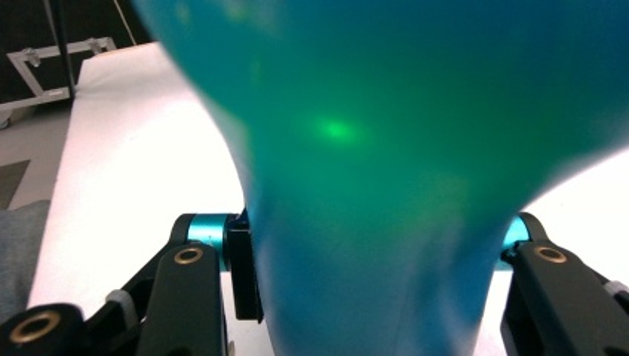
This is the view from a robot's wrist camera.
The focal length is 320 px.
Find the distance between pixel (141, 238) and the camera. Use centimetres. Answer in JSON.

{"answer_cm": 20.9}

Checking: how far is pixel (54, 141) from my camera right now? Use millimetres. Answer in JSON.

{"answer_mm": 1756}

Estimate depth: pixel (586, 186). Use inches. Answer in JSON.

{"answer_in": 8.7}

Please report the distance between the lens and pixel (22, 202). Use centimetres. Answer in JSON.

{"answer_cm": 138.0}

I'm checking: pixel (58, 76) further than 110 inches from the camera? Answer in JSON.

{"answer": false}

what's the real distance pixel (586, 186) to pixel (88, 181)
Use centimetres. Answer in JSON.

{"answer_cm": 37.2}

